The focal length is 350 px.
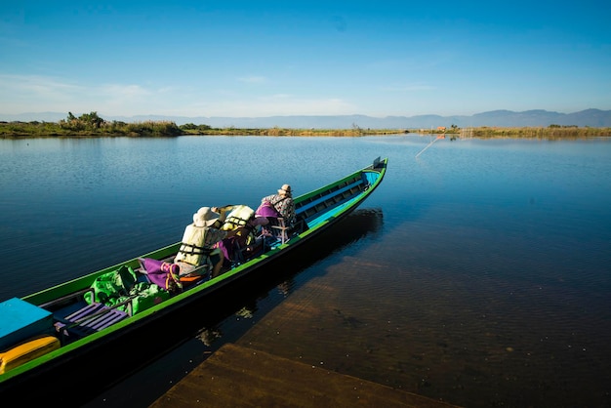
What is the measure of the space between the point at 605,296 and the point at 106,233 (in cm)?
1568

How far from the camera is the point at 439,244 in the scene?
12.9 meters

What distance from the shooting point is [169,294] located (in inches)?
283

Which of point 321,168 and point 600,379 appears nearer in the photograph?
point 600,379

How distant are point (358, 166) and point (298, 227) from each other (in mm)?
21920

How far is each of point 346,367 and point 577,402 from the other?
3737 millimetres

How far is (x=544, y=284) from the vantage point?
9773 millimetres

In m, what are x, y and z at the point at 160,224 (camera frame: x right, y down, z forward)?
(-5.84, 0.85, 14.09)

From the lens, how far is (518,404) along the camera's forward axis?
5.60m

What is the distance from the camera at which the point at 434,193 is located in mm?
21578

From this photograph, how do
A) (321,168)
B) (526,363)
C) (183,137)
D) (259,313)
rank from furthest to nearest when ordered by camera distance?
(183,137) → (321,168) → (259,313) → (526,363)

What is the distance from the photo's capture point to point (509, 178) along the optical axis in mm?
26328

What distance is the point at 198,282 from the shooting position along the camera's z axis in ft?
25.6

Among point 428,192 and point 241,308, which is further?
point 428,192

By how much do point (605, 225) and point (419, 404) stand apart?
1489cm

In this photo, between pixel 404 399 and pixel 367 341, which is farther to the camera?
pixel 367 341

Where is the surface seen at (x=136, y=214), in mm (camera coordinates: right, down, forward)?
(-7515, 455, 15516)

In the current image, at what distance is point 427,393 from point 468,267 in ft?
20.1

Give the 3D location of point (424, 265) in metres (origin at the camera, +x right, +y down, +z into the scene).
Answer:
(3.76, 1.93, 11.08)

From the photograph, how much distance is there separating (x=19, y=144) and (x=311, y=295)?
49.9 meters

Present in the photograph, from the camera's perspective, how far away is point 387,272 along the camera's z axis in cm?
1054

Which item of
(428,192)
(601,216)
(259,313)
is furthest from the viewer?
(428,192)

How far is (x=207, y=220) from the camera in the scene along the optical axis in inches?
301
